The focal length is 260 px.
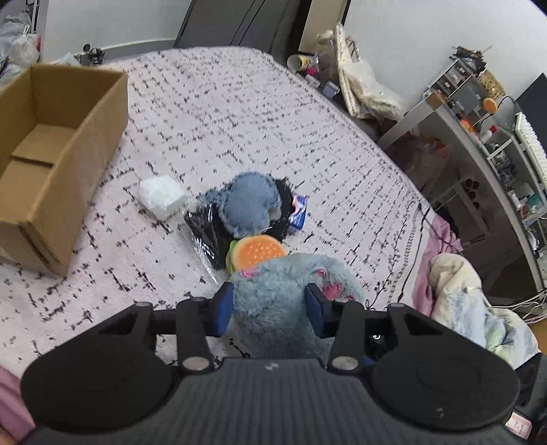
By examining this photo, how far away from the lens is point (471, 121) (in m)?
0.64

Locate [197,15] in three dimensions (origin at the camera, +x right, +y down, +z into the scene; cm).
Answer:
(-44.4, -127.2, 107.8)

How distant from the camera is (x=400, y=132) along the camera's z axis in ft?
2.16

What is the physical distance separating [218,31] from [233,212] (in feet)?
4.63

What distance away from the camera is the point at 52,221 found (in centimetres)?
12.8

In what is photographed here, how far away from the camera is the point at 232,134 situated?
1.157 feet

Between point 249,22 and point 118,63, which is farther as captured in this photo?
point 249,22

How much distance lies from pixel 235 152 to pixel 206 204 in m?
0.13

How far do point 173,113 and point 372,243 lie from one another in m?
0.35

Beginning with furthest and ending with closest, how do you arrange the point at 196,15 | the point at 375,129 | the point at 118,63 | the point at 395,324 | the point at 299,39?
1. the point at 196,15
2. the point at 375,129
3. the point at 299,39
4. the point at 118,63
5. the point at 395,324

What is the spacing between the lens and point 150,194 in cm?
22.7

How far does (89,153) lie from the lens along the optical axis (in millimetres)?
173

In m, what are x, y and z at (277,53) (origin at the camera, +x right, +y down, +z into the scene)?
(0.019, -0.565, 0.684)

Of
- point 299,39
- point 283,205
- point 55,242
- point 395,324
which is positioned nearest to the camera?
point 395,324

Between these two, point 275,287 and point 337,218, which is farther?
point 337,218

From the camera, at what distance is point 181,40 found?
122.9 cm

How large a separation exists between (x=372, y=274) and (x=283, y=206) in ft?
0.54

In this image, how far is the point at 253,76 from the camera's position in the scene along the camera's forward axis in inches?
19.14

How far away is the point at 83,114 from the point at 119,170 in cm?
9.0

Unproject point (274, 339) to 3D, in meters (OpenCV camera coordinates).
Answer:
(0.002, 0.065, 0.141)

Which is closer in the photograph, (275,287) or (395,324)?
(395,324)

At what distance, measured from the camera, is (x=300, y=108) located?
19.97 inches

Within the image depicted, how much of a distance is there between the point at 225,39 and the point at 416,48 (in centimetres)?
98.0
